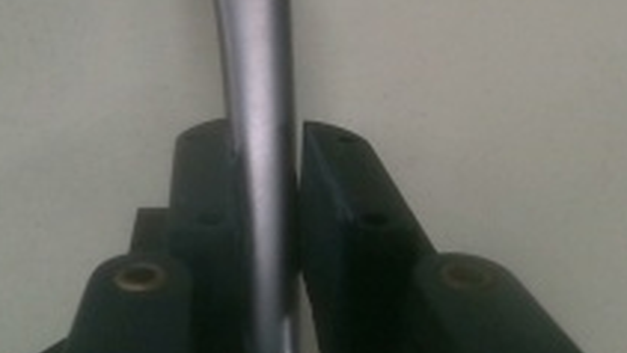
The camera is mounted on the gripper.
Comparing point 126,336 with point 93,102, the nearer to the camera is point 126,336.
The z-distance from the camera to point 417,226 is 3.2 inches.
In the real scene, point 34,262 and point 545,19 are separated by 4.8 inches, point to point.
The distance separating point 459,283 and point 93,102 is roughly 3.4 inches.
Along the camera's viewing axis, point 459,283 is 2.9 inches out.
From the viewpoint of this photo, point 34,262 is 4.7 inches away.
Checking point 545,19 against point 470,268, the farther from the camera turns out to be point 545,19.
